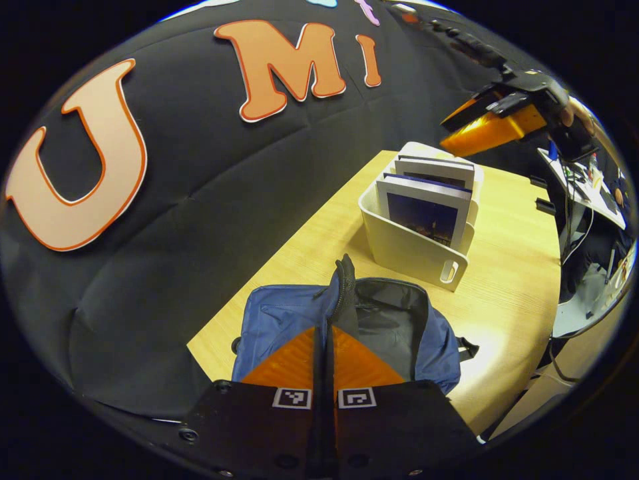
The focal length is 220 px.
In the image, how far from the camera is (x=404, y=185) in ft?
1.030

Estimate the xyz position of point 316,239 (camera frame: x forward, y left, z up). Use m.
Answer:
(0.613, 0.009, 0.001)

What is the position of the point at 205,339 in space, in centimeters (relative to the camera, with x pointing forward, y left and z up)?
(45.7, 30.8, -30.1)

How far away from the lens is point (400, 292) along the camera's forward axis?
35.0 cm

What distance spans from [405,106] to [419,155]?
2.041 feet

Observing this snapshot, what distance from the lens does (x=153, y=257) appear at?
0.303 m

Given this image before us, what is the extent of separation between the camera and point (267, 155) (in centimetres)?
41.1

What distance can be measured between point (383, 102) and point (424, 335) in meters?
0.924

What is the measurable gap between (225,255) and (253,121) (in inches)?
13.07

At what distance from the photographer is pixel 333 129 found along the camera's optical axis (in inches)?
21.28

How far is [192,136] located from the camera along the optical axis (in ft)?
0.858

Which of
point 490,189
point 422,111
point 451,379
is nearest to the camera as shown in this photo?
point 451,379

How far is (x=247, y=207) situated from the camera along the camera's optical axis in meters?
0.442

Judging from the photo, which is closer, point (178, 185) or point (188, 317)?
point (178, 185)

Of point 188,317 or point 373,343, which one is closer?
point 373,343

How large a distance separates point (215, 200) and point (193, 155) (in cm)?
11.3

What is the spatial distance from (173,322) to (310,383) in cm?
49.1

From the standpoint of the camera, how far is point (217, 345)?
1.438 ft

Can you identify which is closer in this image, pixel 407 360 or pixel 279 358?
pixel 279 358

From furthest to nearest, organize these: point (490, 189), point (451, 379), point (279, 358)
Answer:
point (490, 189) > point (451, 379) > point (279, 358)

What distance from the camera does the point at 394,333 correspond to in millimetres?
354

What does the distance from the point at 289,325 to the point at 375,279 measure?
17.6 cm

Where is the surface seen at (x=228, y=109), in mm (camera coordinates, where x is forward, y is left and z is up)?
(279, 155, 257)
